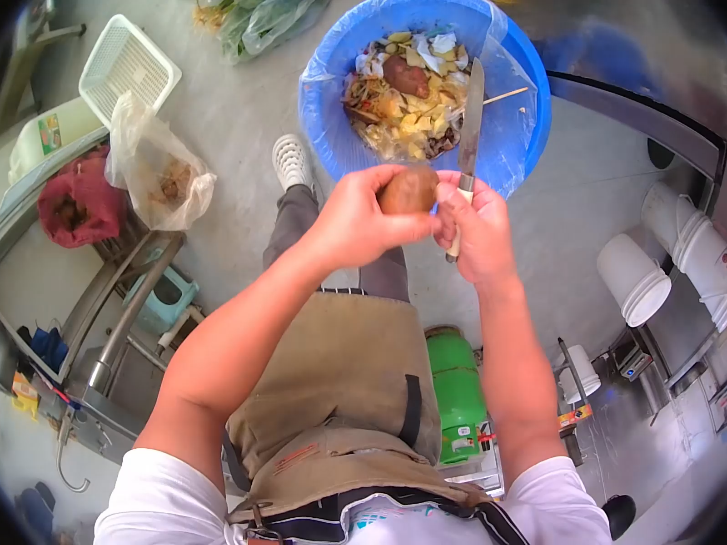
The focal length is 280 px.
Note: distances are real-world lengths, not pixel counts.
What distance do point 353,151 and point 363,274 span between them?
0.272 meters

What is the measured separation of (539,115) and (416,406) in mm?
537

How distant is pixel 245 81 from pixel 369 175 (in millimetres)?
694

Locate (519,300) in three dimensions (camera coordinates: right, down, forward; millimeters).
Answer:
(162, 30, 259)

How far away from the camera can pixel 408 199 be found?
9.71 inches

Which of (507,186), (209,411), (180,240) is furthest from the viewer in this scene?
(180,240)

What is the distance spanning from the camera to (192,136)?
0.701 m

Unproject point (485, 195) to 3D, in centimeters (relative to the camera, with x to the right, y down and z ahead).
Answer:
(12.4, -7.8, 25.8)

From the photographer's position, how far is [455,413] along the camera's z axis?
110.3cm

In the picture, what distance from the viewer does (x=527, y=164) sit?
0.413 meters

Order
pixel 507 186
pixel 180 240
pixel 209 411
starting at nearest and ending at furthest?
pixel 209 411 → pixel 507 186 → pixel 180 240

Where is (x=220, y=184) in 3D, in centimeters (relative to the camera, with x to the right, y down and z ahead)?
(-48.9, -29.6, 83.3)

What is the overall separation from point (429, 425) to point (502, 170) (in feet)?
1.570

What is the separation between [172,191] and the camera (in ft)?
2.634

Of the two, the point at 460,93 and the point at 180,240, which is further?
the point at 180,240

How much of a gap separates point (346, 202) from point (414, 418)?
351 millimetres

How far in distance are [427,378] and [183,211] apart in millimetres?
854

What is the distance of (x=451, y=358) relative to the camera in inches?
45.95

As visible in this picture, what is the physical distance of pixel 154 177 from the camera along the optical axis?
27.16 inches

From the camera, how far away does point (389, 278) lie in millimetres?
595

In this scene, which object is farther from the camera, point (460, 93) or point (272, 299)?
point (460, 93)

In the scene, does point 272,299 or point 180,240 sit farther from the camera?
point 180,240

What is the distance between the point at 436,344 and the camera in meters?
1.259
